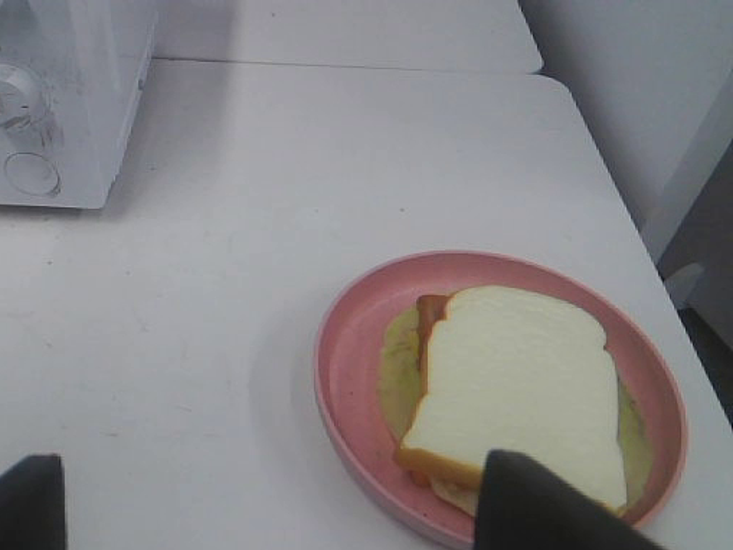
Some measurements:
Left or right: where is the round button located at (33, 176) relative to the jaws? Left
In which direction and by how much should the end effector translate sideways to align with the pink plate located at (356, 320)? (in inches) 2.4in to the right
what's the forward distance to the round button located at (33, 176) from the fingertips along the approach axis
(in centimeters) 40.4cm
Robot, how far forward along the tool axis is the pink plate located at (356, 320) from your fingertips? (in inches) 12.8in
